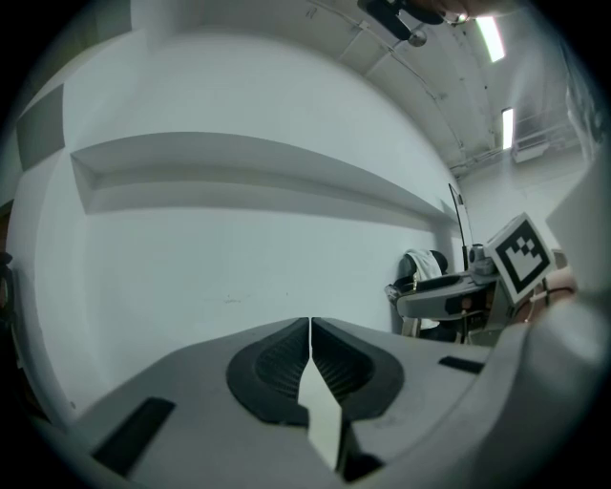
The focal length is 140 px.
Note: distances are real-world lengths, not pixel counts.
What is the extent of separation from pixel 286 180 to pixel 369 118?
0.70 metres

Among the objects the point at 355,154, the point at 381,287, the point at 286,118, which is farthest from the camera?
the point at 381,287

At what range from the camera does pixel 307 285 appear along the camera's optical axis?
507 mm

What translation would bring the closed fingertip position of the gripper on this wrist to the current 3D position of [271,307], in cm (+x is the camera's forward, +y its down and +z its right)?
(32.9, 14.9, -12.2)

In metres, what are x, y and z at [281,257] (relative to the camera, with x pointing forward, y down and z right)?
(0.479, 0.043, -0.086)

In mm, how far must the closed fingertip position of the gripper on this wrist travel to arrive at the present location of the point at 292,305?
397

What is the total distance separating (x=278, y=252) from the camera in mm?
477

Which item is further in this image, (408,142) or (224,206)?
(408,142)

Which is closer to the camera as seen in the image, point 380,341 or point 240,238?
point 380,341

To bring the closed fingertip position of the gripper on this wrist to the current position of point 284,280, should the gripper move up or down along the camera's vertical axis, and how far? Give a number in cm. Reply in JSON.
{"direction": "down", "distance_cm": 6.7}

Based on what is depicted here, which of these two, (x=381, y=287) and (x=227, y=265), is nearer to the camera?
(x=227, y=265)

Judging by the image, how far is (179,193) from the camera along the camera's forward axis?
0.35 m

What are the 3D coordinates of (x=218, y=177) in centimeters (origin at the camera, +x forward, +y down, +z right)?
(41.7, -23.0, -30.0)

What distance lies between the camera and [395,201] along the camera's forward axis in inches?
32.09

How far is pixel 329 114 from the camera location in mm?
486

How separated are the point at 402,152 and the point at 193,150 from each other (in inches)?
45.01

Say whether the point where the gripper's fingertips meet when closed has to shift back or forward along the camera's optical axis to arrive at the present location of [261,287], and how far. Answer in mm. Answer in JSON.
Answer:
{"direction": "forward", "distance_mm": 325}

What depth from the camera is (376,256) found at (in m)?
0.70

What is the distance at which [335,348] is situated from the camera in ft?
0.25

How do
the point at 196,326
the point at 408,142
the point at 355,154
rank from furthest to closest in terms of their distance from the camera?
the point at 408,142, the point at 355,154, the point at 196,326

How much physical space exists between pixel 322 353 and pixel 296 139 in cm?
49.7

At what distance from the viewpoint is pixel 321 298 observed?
1.717 feet

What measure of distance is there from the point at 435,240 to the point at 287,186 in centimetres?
156.6

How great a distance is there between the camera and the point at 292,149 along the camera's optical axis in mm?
390

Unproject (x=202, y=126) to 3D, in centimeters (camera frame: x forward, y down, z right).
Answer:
(26.1, -30.7, -26.9)

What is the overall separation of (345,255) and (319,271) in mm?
145

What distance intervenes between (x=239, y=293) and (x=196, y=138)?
461 mm
